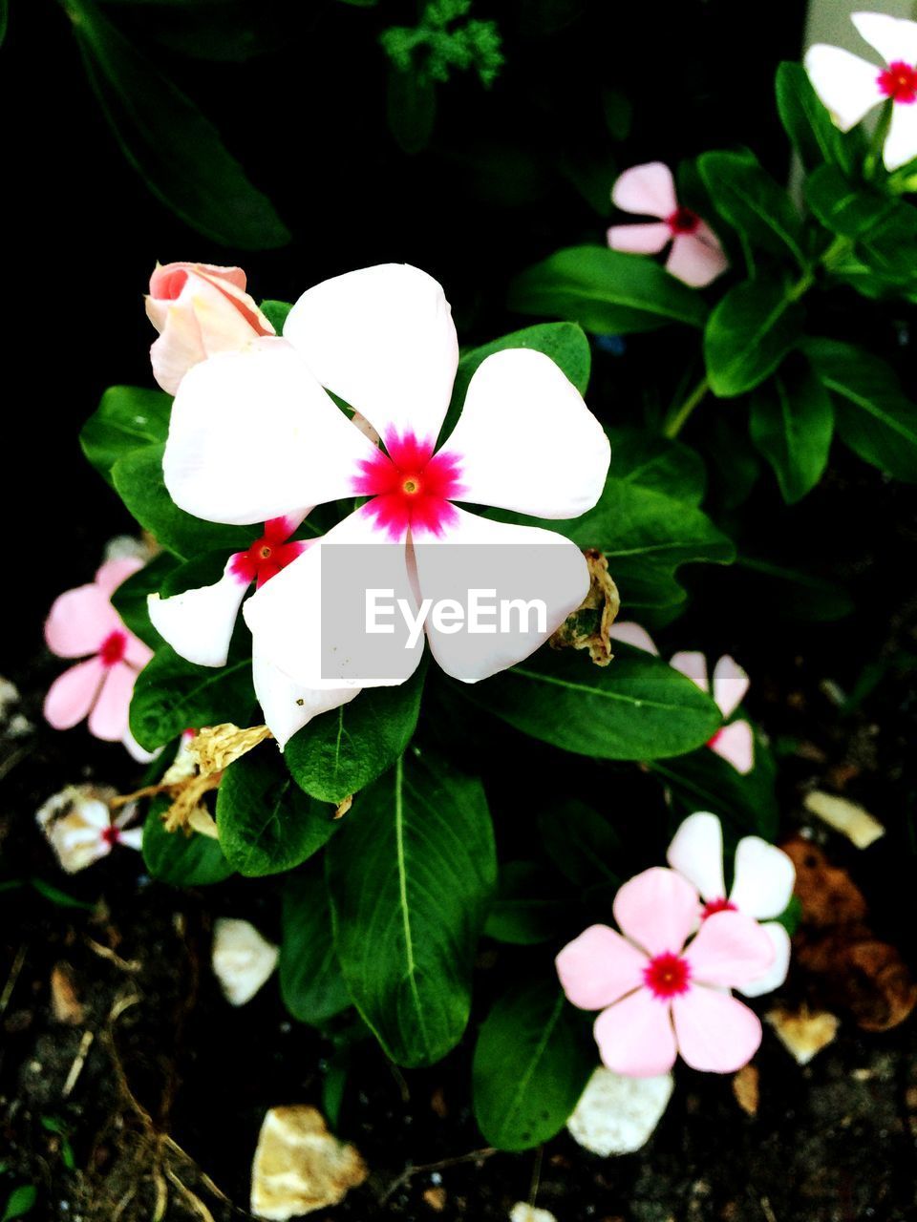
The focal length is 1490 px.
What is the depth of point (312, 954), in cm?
26.5
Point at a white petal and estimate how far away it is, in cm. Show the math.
Location: (258, 437)
Edge pixels: (170, 437), (371, 445)
Span in the image = sqrt((371 - 170)^2 + (445 - 437)^2) = 201 px
Actual span ≈ 2.3 cm
Distance from the camera = focal length * actual span / span in the image = 1490 * 2.3 / 201 = 17.0 cm
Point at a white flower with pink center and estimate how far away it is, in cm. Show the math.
Location: (406, 484)
Edge pixels: (179, 392), (586, 565)
Span in the image = sqrt((586 - 179)^2 + (565 - 392)^2) = 442 px
Actual span ≈ 5.1 cm
Distance from the camera = focal length * actual span / span in the image = 1490 * 5.1 / 442 = 17.2 cm
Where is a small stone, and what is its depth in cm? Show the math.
Location: (619, 1111)
Edge pixels: (572, 1137), (672, 1083)
Span in the image = sqrt((672 - 572)^2 + (1137 - 1083)^2) = 114 px
Actual span ≈ 2.2 cm
Distance from the camera = focal length * actual span / span in the image = 1490 * 2.2 / 114 = 28.8 cm
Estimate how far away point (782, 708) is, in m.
0.344
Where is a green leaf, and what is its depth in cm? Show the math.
Location: (414, 904)
Edge pixels: (406, 1063), (418, 758)
Span in the image = sqrt((418 - 406)^2 + (1063 - 758)^2) = 305 px
Actual span ≈ 4.6 cm
Distance from the camera = focal length * actual span / span in the image = 1490 * 4.6 / 305 = 22.5 cm
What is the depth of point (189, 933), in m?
0.311
